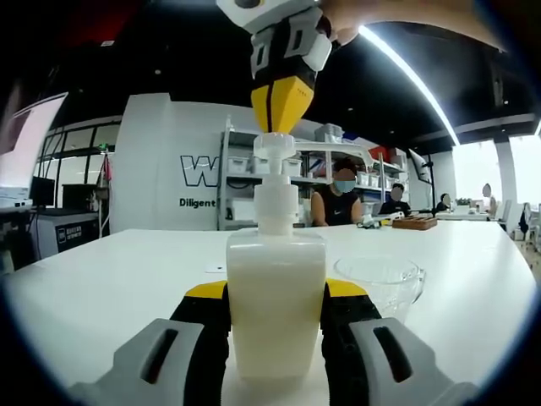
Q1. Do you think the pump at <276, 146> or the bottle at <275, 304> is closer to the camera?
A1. The bottle.

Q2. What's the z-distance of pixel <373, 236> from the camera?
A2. Approximately 73.2 cm.

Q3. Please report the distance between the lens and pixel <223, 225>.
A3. Approximately 203.0 cm.

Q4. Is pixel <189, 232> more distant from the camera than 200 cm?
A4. No.

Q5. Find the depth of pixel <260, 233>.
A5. Approximately 11.0 cm.

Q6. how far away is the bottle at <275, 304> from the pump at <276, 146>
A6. Approximately 9.4 cm.

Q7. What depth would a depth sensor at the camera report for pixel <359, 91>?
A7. Approximately 218.6 cm.

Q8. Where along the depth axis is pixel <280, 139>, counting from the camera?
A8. Approximately 10.9 cm.

